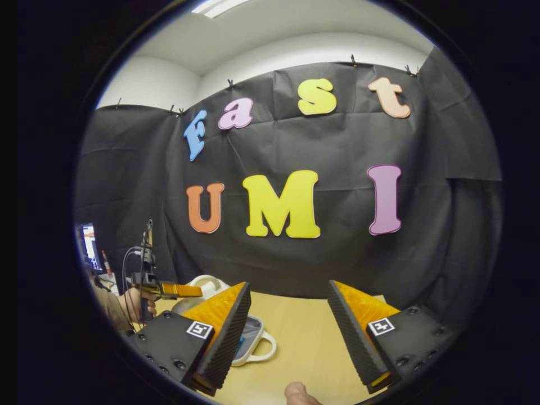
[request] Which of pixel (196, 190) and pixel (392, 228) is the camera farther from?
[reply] Pixel (196, 190)
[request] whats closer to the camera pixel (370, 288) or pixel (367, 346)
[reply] Pixel (367, 346)
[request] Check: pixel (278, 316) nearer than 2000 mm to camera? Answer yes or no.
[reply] Yes
